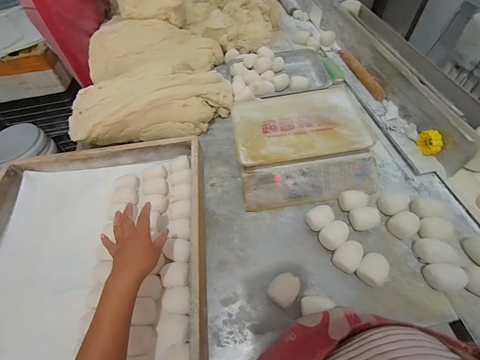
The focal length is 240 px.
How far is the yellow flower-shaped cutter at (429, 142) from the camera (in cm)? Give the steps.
Edges: (416, 142), (443, 142)
True size across the line of sight ≈ 7.4 cm
Apparent size = 443 − 416 = 27 px
Depth = focal length × true size / apparent size = 240 × 7.4 / 27 = 65.8 cm
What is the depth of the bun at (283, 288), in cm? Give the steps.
Edges: (293, 275), (274, 303)
True size across the line of sight ≈ 6.9 cm
Apparent size = √((293 − 274)² + (303 − 275)²) = 34 px
Depth = focal length × true size / apparent size = 240 × 6.9 / 34 = 48.7 cm
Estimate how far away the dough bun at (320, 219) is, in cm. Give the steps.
Edges: (307, 225), (331, 208)
True size across the line of sight ≈ 6.8 cm
Apparent size = √((331 − 307)² + (225 − 208)²) = 29 px
Depth = focal length × true size / apparent size = 240 × 6.8 / 29 = 56.3 cm
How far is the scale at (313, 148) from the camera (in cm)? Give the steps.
Edges: (237, 156), (375, 134)
True size across the line of sight ≈ 38.0 cm
Apparent size = √((375 − 237)² + (156 − 134)²) = 140 px
Depth = focal length × true size / apparent size = 240 × 38.0 / 140 = 65.1 cm
